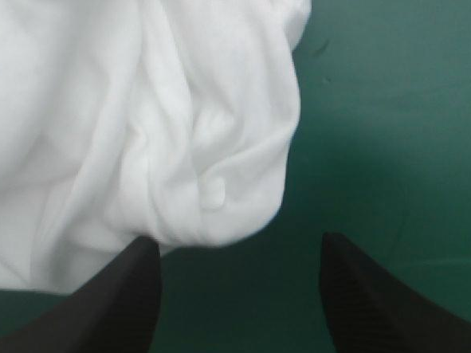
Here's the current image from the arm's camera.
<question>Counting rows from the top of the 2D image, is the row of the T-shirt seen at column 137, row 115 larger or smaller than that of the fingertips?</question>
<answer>smaller</answer>
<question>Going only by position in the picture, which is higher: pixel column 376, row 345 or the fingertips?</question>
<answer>the fingertips</answer>
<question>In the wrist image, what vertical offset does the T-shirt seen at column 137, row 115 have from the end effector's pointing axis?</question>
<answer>5cm up</answer>
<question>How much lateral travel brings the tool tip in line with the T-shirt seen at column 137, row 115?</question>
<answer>3cm to the left</answer>
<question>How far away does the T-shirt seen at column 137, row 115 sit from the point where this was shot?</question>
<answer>11cm</answer>
